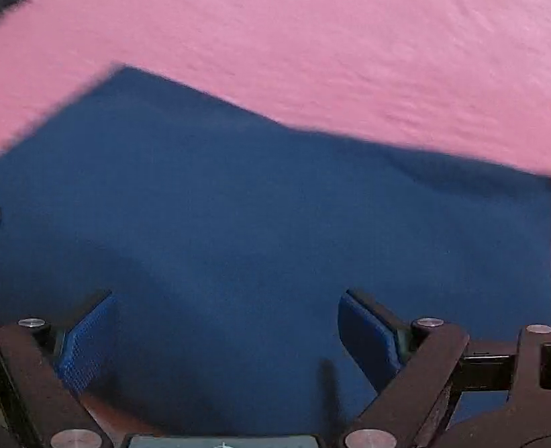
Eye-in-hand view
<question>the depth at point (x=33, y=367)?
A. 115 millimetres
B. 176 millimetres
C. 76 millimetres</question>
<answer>C. 76 millimetres</answer>
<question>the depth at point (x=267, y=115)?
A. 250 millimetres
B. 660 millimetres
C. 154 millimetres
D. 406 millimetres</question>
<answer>D. 406 millimetres</answer>
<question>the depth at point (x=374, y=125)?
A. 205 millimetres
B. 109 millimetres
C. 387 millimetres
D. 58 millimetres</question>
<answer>C. 387 millimetres</answer>
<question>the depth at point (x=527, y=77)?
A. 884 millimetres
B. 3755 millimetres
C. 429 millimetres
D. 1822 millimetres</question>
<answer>C. 429 millimetres</answer>
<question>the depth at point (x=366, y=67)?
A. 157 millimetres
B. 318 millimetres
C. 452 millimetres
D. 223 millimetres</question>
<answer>C. 452 millimetres</answer>
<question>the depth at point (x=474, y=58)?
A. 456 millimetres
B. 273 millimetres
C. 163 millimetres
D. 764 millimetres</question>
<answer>A. 456 millimetres</answer>
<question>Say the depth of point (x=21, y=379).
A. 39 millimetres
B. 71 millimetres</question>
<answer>B. 71 millimetres</answer>
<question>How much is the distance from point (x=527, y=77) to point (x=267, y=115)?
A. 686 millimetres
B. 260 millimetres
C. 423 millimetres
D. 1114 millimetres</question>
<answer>B. 260 millimetres</answer>
